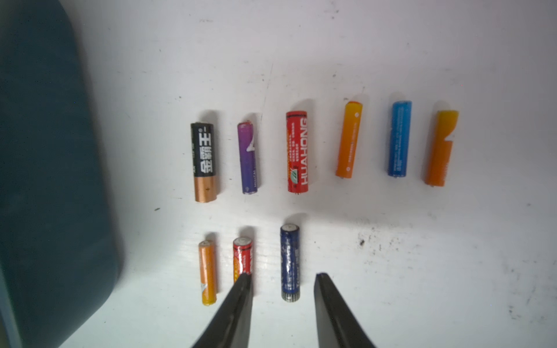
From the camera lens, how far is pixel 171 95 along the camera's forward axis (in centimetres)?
13.0

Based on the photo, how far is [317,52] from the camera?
0.397 ft

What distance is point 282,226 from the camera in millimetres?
132

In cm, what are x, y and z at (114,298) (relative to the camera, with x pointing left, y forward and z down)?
(13.0, 15.4, 9.3)

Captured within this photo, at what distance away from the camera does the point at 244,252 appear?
0.422 feet

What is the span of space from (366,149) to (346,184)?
0.96 inches

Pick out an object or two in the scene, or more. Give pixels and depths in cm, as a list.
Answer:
- batteries (296,152): 11.8 cm

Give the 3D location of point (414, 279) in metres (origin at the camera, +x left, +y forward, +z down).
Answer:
(-0.094, 0.136, 0.069)

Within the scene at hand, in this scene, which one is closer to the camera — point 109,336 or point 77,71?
point 77,71

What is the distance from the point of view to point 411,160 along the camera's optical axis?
126mm

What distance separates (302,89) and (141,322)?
0.206m

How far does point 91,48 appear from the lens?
12.9 cm

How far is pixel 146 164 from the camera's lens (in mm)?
137

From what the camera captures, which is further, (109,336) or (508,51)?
(109,336)

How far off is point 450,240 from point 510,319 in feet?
0.228

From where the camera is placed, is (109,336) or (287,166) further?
(109,336)

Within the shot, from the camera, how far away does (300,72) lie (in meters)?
0.123

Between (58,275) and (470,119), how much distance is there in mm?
252
